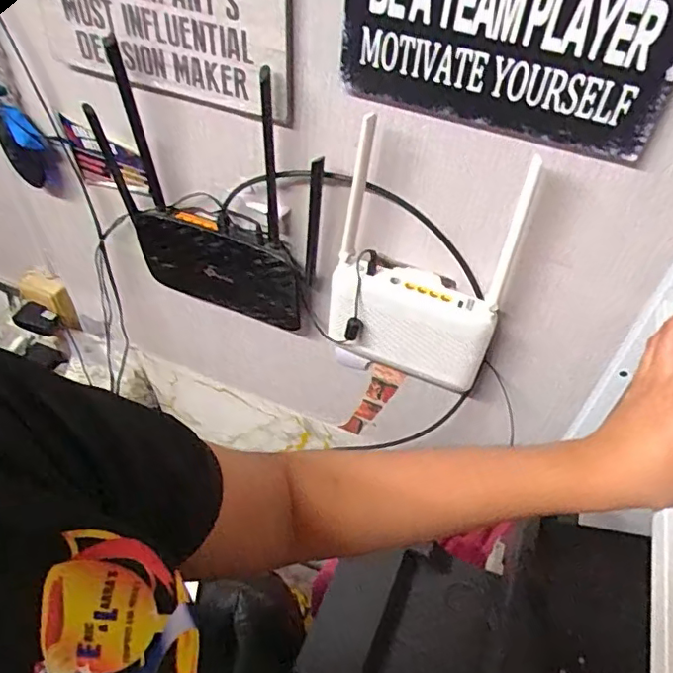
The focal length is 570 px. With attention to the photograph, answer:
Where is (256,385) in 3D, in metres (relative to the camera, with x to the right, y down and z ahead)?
(-0.136, 0.083, 0.964)

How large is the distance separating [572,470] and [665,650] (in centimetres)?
10.6

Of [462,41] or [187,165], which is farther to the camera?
[187,165]

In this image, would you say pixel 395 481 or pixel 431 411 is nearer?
pixel 395 481

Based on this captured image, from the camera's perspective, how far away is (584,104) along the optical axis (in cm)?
44.3

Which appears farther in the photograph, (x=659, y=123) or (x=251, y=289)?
(x=251, y=289)

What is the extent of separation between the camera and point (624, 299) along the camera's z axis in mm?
561

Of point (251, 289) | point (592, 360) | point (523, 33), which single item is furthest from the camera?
point (251, 289)

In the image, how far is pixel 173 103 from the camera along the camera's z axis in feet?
2.145

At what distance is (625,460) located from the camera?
14.00 inches

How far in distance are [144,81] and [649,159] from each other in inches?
20.57

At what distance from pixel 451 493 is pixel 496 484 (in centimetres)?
3.0

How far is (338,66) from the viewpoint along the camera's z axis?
0.516 meters

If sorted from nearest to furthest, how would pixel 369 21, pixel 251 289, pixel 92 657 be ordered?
pixel 92 657
pixel 369 21
pixel 251 289

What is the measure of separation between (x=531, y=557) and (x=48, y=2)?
803mm

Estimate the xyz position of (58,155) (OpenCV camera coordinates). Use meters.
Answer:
(-0.391, -0.254, 0.798)

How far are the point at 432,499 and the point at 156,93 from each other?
544 mm

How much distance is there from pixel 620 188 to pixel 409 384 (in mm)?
374

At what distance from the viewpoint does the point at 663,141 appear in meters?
0.443

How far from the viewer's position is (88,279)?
0.996 meters

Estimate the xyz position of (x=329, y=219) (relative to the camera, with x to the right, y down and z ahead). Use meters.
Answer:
(-0.008, -0.131, 0.633)

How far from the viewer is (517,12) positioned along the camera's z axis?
426 millimetres

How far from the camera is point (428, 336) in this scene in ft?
2.063
